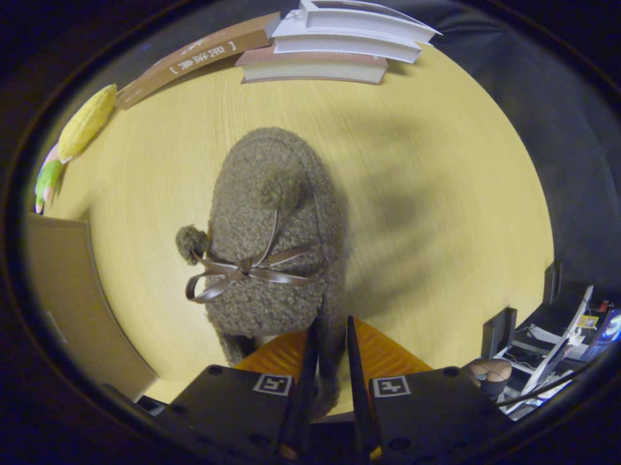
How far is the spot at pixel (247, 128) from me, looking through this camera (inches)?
7.0 in
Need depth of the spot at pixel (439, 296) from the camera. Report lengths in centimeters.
16.2 cm
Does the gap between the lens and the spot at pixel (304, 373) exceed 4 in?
No
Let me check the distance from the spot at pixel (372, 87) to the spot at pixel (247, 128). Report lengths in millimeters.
154 mm
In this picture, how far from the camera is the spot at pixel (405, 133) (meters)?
0.178 m
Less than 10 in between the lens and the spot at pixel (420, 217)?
Yes
